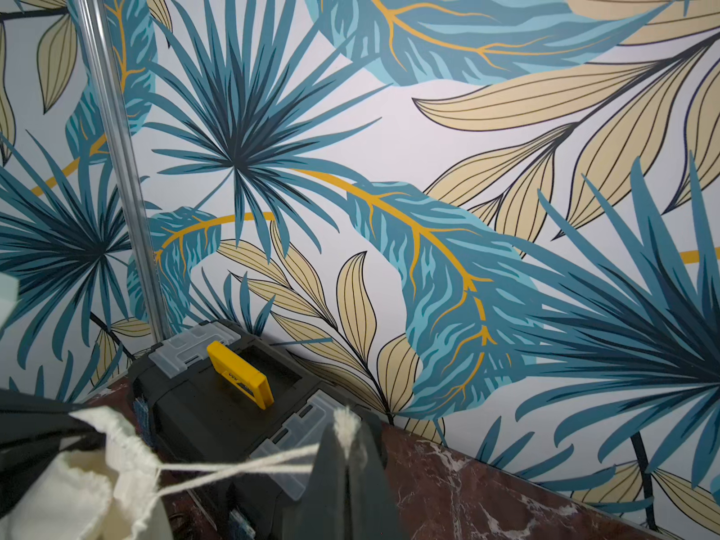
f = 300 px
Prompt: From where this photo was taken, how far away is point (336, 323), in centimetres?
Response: 62.9 centimetres

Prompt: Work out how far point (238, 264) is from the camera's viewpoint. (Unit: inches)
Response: 26.4 inches

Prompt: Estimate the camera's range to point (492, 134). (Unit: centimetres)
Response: 43.4 centimetres

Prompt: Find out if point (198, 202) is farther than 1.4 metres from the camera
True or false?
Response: false

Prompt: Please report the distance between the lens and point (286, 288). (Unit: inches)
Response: 25.4 inches

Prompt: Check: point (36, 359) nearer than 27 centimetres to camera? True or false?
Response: false

